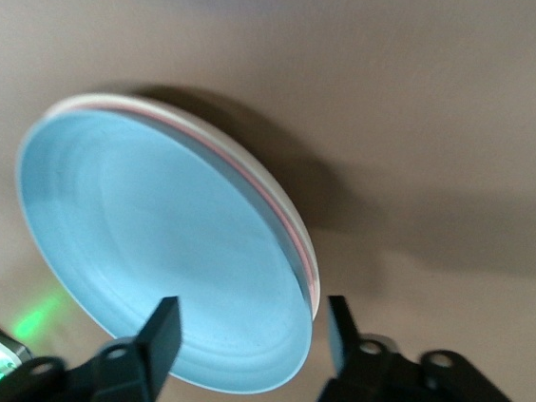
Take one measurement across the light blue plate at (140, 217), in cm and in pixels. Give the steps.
Physical size ~ 18.8 cm
Opposite edges: (38, 123), (297, 371)
Size in the image = sqrt((297 - 38)**2 + (371 - 123)**2) = 359 px
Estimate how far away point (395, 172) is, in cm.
17.4
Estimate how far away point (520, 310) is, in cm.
19.0
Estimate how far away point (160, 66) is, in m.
0.186
